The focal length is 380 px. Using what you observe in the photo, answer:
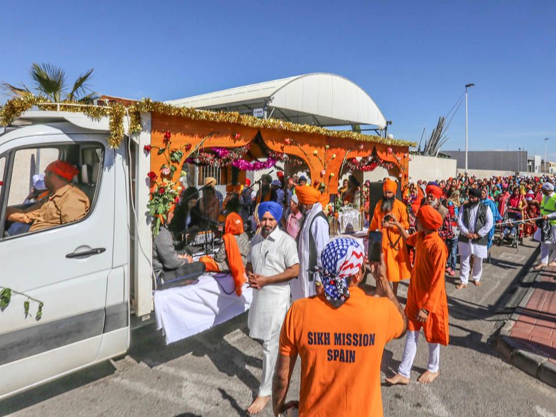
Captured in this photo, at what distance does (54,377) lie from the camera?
3148mm

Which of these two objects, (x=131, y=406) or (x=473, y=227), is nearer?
(x=131, y=406)

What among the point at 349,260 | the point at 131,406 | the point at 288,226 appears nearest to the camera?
the point at 349,260

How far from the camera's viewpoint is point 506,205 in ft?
40.3

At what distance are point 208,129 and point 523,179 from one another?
32.0m

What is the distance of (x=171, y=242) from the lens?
431 cm

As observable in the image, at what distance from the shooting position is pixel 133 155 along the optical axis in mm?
3947

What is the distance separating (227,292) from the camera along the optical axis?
4.64 m

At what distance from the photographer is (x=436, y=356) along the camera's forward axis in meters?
3.96

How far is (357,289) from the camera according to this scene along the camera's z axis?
6.44ft

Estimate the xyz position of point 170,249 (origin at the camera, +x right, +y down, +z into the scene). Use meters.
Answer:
(-1.22, 0.46, 4.29)

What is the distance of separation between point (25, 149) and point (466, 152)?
1194 inches

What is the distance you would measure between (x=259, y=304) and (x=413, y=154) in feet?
76.0

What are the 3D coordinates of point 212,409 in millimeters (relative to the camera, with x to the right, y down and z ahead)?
(-604, 1867, 3497)

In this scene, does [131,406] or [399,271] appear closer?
[131,406]

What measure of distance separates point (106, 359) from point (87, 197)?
1489 mm

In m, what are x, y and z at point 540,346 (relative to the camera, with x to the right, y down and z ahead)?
(3.22, 1.69, 4.65)

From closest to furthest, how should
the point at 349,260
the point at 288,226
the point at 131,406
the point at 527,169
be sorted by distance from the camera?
the point at 349,260
the point at 131,406
the point at 288,226
the point at 527,169

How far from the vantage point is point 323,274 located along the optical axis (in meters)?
1.93

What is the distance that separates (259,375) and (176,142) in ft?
9.30

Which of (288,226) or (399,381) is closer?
(399,381)

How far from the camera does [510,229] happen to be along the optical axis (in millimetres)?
11499

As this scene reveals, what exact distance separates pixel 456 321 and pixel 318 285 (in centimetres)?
462
